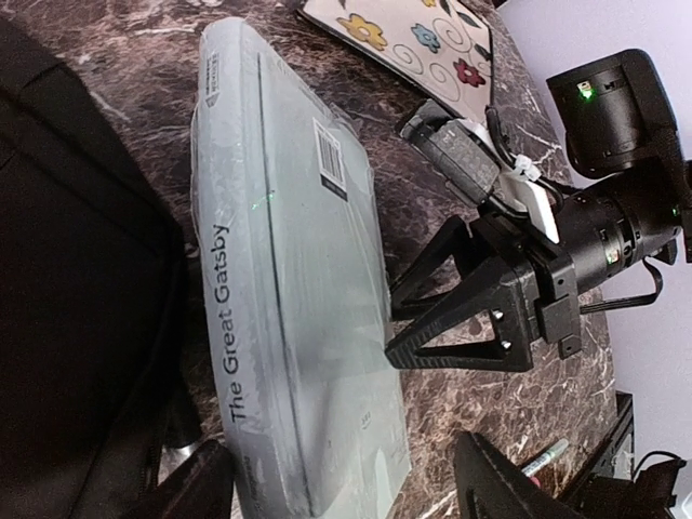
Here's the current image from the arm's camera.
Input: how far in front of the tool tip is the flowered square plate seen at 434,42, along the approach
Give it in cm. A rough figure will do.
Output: approximately 33 centimetres
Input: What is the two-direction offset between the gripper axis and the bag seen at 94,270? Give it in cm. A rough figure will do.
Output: 10 centimetres left, 3 centimetres up
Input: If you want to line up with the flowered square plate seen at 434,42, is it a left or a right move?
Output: right
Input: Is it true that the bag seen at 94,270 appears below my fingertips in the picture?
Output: no
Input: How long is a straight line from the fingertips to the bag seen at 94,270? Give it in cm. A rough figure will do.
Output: approximately 12 centimetres
